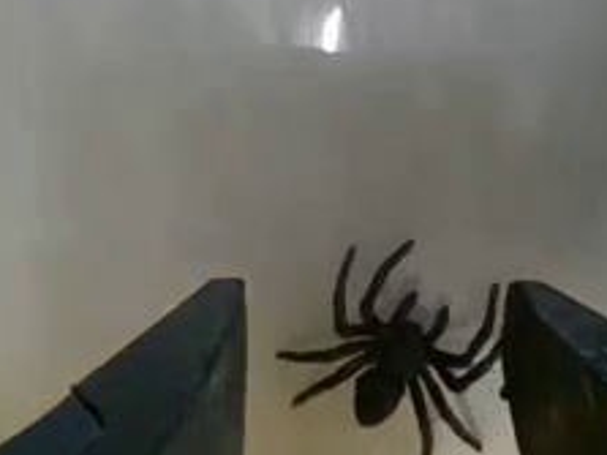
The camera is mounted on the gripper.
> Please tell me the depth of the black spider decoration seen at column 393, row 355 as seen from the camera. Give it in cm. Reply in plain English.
Close to 13.0cm.
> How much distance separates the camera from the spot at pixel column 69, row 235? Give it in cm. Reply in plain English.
I'd estimate 13.7cm.
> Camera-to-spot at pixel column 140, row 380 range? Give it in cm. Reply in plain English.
About 7.8cm.
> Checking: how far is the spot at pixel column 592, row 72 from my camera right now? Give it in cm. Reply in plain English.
Looks like 11.4cm.
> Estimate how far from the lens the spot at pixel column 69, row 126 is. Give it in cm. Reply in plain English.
Close to 13.2cm.
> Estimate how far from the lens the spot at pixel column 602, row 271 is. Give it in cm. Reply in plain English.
Approximately 12.0cm.
